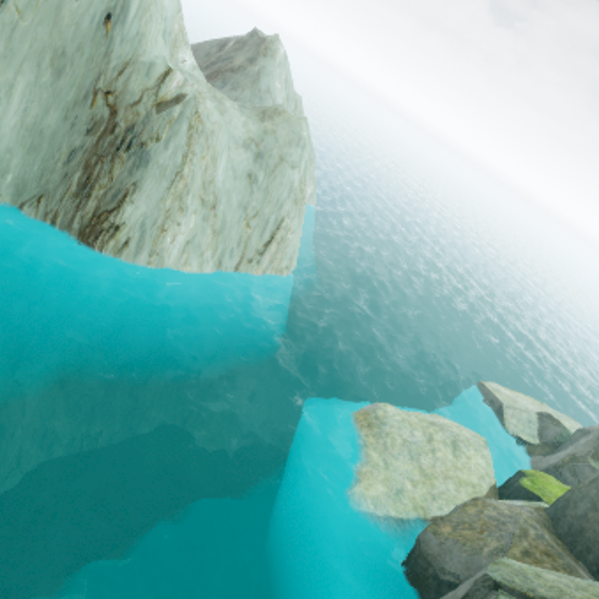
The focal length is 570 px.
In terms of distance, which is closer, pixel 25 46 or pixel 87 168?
pixel 25 46

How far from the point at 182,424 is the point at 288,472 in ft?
22.7

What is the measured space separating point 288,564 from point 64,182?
14438 mm

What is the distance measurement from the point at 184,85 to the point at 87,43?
3.48 m

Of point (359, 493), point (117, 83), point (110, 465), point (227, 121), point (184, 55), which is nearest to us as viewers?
point (359, 493)

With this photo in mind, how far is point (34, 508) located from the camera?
64.9 ft

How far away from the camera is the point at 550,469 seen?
991 inches

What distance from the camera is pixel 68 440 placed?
2079 centimetres

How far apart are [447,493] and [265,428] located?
1374 centimetres

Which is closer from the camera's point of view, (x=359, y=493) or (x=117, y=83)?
(x=359, y=493)

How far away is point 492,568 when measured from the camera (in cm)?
1171

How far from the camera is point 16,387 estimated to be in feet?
60.0

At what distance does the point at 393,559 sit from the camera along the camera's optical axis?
1616 cm

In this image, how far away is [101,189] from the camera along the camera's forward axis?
19.5 metres

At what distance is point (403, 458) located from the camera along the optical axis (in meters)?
19.9

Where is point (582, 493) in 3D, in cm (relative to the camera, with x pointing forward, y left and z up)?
(1741, -835, -576)

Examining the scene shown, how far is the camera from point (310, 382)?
41696 mm

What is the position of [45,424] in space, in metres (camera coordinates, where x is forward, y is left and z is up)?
(19.94, 9.18, -4.48)

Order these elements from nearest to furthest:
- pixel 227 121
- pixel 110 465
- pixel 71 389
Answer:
pixel 71 389
pixel 110 465
pixel 227 121

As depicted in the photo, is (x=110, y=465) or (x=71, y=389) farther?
(x=110, y=465)

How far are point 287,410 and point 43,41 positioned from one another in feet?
76.5

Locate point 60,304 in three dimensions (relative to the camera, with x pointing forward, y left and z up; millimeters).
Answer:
(19566, 8476, -169)

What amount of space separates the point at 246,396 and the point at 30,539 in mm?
12012
